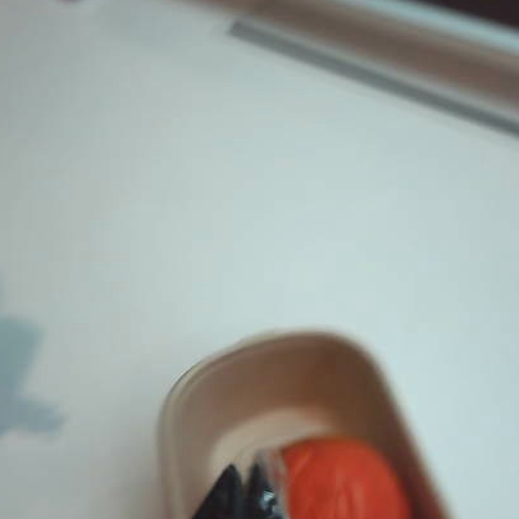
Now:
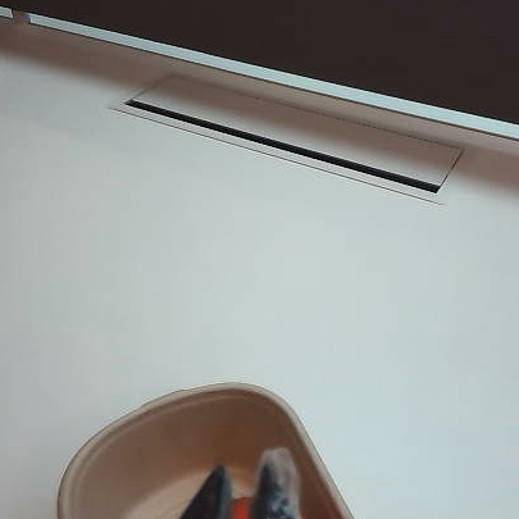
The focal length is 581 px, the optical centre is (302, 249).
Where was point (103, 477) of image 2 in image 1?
[200, 404]
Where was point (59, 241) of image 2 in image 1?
[162, 169]
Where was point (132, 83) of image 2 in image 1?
[236, 7]
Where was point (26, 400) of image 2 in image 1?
[130, 321]
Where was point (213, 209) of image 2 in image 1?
[310, 147]
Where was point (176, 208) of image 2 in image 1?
[274, 143]
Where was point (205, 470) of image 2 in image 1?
[291, 410]
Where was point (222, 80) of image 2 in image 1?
[326, 7]
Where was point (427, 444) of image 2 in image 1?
[515, 409]
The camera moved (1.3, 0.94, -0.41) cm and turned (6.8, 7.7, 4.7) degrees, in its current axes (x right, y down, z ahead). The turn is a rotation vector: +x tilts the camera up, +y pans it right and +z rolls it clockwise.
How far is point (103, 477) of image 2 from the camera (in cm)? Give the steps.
Match in image 1: (200, 404)
Lens distortion: small
Corrected for the turn = (200, 404) rotated by (-6.8, -7.7, -4.7) degrees = (128, 499)
Parallax in x = 128 - 103 = 25 px
Pixels from centre = 128 - 302 = -174 px
Depth = (focal length * move right - pixels from centre * move ahead) / parallax = (581 * 1.3 - (-174) * (-0.41)) / 25 = (755.3 - 71.34) / 25 = 683.96 / 25 = 27.4 cm
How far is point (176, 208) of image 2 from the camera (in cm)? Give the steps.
Match in image 1: (274, 143)
Lens distortion: small
Corrected for the turn = (274, 143) rotated by (-6.8, -7.7, -4.7) degrees = (190, 218)
Parallax in x = 190 - 176 = 14 px
Pixels from centre = 190 - 302 = -112 px
Depth = (focal length * move right - pixels from centre * move ahead) / parallax = (581 * 1.3 - (-112) * (-0.41)) / 14 = (755.3 - 45.92) / 14 = 709.38 / 14 = 50.7 cm
